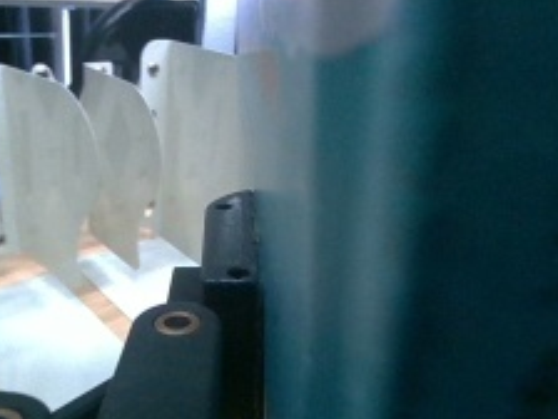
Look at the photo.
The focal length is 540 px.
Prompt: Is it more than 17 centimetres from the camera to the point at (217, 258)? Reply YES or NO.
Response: NO

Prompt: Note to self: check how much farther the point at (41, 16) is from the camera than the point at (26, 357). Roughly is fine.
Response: ~152 centimetres

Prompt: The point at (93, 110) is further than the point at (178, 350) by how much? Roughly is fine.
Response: ~31 centimetres

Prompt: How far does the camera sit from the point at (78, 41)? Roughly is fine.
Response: ~184 centimetres

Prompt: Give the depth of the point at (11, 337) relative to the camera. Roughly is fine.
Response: ~33 centimetres

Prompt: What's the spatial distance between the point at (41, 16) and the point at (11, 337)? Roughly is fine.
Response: ~182 centimetres

